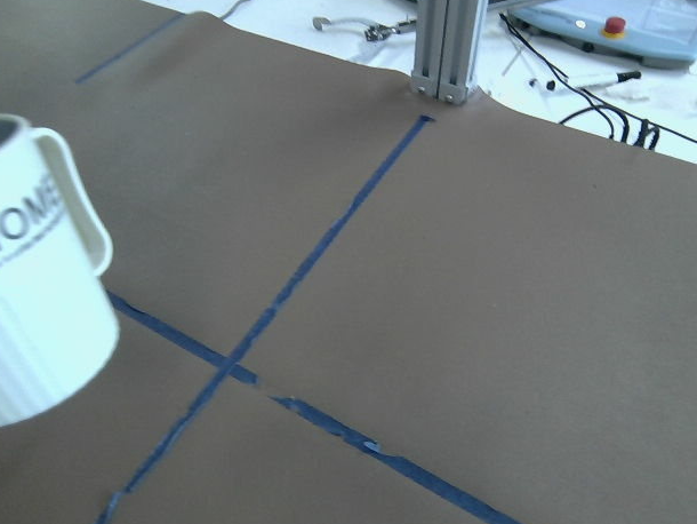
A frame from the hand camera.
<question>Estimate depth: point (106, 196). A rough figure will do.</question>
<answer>51 cm</answer>
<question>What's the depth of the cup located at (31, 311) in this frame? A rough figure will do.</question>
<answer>21 cm</answer>
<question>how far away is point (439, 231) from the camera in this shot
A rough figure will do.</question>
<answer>47 cm</answer>
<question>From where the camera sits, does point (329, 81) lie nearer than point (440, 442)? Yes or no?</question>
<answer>No</answer>
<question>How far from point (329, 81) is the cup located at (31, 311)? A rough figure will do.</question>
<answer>48 cm</answer>
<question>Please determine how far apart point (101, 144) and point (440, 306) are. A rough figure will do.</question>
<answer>40 cm</answer>
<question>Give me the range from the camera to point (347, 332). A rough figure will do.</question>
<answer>40 cm</answer>
